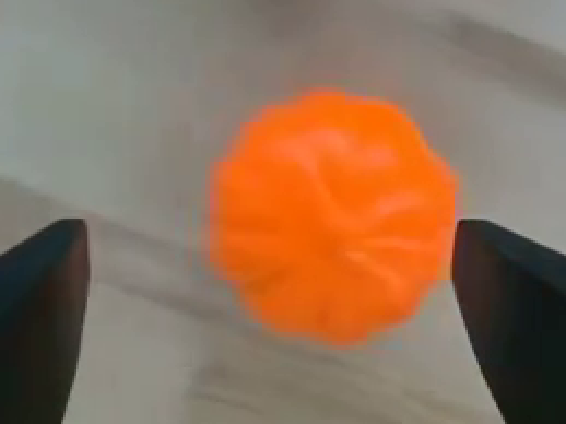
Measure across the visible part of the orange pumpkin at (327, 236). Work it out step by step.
Physical size ≈ 4.8 cm
Edges: (311, 334), (350, 97)
Size in pixels = √((350 - 311)² + (334 - 97)²) = 240 px
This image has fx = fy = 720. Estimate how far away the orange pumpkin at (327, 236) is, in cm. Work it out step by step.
Distance = focal length · physical size / size in pixels = 720 · 4.8 / 240 = 14.4 cm
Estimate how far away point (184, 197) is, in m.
0.17
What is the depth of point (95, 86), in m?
0.17
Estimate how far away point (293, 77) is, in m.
0.17
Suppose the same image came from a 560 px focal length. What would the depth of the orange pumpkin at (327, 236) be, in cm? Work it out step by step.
Distance = focal length · physical size / size in pixels = 560 · 4.8 / 240 = 11.2 cm
